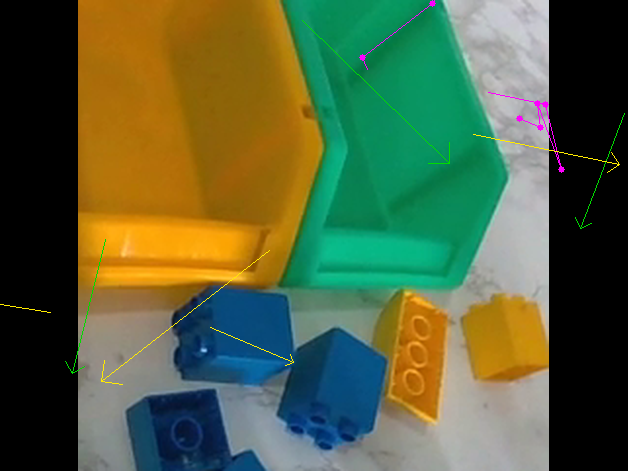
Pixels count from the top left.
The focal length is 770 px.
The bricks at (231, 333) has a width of five centimetres.
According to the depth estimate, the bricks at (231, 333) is thirty-one centimetres from the camera.
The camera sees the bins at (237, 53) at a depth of thirty-five centimetres.
